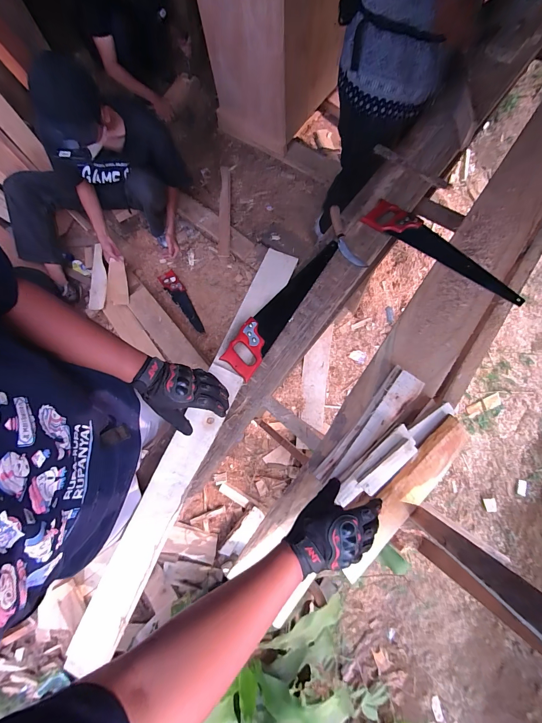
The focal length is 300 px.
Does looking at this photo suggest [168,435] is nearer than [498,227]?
Yes

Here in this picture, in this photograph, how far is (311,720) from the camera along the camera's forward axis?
72.8 cm

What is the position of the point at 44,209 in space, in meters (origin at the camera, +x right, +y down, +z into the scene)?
(-1.028, -0.688, 1.340)

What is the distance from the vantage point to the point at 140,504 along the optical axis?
0.652m

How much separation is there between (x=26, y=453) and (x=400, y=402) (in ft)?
2.156

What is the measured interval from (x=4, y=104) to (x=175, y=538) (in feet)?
6.471

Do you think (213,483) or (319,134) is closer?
(213,483)

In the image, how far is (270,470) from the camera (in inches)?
53.32

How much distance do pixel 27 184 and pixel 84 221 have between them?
0.255m

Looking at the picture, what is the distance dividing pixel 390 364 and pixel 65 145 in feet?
3.679

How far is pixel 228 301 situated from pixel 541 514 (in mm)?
2234

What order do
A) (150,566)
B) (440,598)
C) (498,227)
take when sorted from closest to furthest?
(150,566), (498,227), (440,598)

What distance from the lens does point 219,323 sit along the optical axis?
145.7 centimetres

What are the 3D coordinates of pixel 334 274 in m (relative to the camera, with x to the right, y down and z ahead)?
(0.171, -0.233, 0.795)

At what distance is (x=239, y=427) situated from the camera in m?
0.714

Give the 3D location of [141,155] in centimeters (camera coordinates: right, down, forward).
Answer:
(-57.3, -91.3, 131.2)

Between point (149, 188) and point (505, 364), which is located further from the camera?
point (505, 364)

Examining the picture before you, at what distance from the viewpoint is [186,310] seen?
1.476 m

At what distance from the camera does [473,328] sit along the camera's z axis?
0.743 metres

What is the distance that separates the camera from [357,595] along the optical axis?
5.454 feet

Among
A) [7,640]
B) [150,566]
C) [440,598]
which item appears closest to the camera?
[150,566]

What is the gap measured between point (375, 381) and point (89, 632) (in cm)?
80.3

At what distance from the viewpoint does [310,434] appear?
0.741 metres
